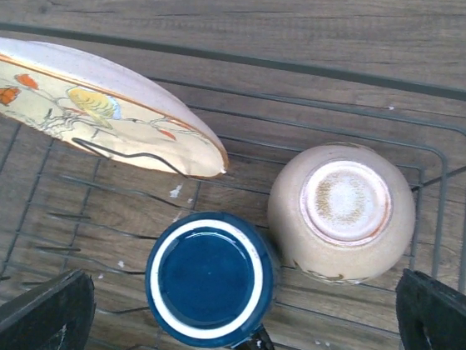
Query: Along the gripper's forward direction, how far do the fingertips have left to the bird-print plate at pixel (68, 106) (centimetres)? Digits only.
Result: 18.1
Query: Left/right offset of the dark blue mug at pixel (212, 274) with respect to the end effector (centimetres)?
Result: 1.9 to the left
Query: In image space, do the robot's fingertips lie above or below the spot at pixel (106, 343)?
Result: Above.
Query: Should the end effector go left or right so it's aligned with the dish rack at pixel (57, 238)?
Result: left
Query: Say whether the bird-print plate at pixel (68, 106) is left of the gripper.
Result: Yes.
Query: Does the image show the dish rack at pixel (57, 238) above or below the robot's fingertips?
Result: Above.
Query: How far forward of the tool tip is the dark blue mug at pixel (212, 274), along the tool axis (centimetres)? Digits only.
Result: 8.1
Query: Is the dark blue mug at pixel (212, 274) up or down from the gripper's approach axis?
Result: down
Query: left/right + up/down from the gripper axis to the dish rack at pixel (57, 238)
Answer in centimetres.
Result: 19.0 to the left and 12.8 down
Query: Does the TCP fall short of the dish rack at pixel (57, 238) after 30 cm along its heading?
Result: No.
